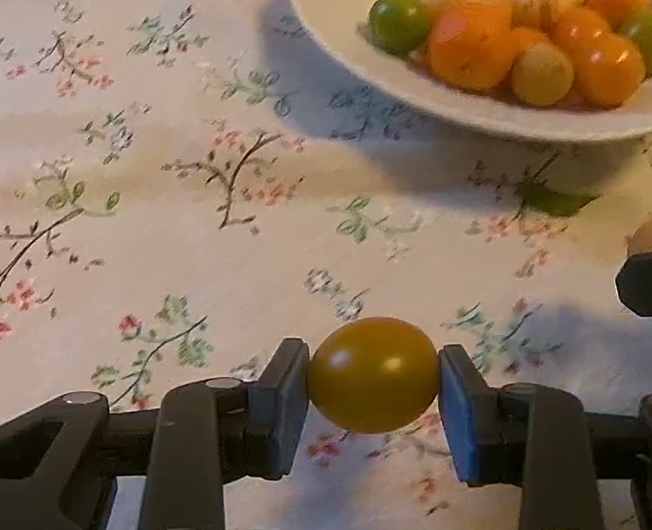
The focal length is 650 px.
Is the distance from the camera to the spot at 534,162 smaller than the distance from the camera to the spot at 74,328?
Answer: No
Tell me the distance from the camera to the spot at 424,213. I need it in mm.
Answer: About 251 millimetres
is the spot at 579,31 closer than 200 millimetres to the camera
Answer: No
